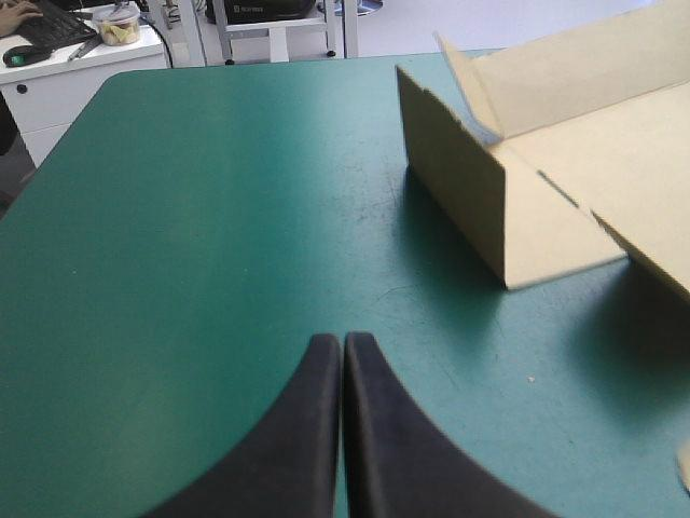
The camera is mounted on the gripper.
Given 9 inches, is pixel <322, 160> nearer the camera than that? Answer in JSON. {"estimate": false}
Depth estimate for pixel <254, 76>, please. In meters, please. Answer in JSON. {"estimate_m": 0.705}
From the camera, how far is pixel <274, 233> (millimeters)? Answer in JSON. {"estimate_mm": 445}
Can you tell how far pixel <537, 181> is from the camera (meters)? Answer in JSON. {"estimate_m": 0.485}
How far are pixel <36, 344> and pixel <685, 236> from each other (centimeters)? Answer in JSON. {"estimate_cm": 48.0}
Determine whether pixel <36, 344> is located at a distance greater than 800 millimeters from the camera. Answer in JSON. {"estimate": false}
